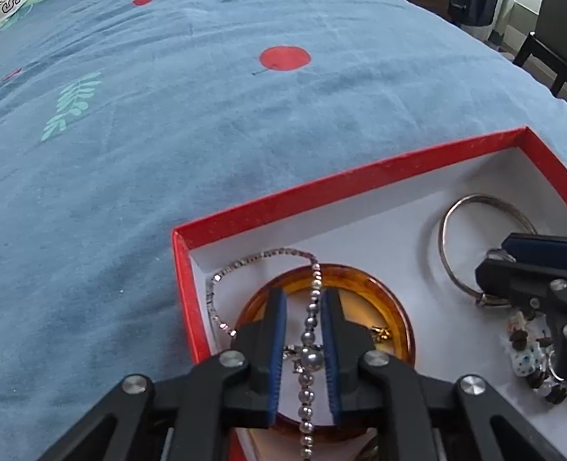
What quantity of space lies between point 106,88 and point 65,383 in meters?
0.24

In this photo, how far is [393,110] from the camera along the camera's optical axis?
0.20 metres

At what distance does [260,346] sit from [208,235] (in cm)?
5.4

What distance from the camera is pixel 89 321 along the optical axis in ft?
0.40

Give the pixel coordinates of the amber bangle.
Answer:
(386,307)

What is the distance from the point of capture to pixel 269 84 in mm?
219

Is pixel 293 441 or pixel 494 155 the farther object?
pixel 494 155

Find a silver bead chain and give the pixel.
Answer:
[308,374]

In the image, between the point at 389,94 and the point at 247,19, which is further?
the point at 247,19

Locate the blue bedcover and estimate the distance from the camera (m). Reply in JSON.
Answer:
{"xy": [153, 125], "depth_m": 0.198}

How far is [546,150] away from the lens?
0.436 ft

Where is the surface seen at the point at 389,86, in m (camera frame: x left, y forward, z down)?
(-0.079, 0.213, -0.109)

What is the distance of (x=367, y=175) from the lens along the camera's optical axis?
13.1cm

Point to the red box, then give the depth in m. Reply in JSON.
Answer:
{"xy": [360, 172], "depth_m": 0.129}

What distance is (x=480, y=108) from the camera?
19.8 centimetres

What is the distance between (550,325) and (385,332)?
67 mm

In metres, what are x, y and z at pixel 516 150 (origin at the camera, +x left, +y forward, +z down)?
(-0.139, 0.148, -0.047)

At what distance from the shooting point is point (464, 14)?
3.331 ft

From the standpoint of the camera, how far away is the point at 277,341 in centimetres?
8.9

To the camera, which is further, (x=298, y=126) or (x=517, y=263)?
(x=298, y=126)

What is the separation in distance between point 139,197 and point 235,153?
2.36 inches
